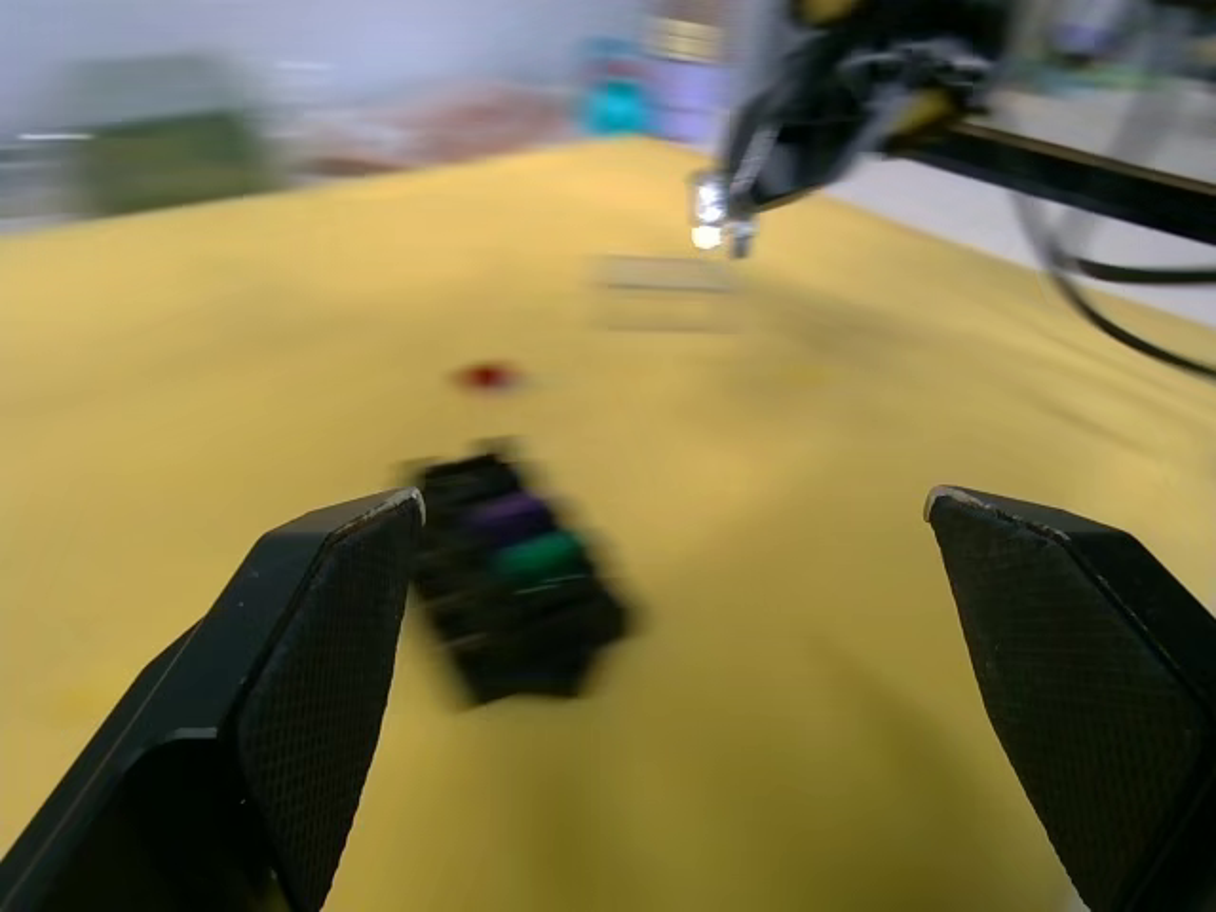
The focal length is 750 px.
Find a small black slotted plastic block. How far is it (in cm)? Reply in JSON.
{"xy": [508, 591], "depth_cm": 18.6}
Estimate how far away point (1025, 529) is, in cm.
8.0
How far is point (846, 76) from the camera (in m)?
0.196
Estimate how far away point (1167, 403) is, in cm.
32.6
